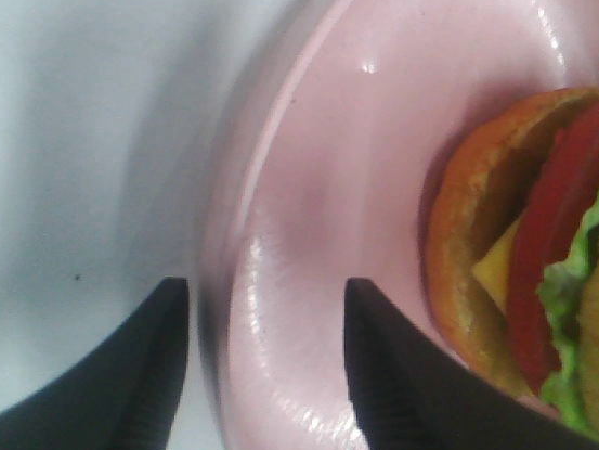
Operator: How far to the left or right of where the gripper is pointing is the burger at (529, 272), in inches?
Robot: It comes to 2.7 in to the right.
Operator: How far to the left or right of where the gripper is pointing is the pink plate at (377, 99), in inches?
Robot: It comes to 1.3 in to the right.
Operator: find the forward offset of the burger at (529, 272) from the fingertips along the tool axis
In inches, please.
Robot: Around 0.9 in to go.
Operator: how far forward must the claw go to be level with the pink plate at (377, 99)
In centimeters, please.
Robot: 5.9 cm from the fingertips.
